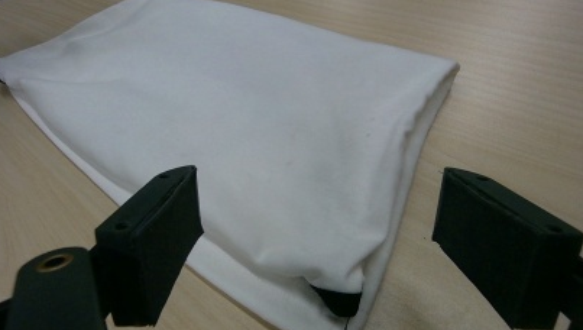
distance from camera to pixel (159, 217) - 3 inches
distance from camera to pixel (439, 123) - 7 inches
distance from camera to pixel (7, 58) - 11 inches
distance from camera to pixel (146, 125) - 8 inches
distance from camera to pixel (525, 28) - 9 inches
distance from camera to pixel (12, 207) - 7 inches
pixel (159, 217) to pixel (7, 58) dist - 13 inches
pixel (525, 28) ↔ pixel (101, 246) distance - 11 inches
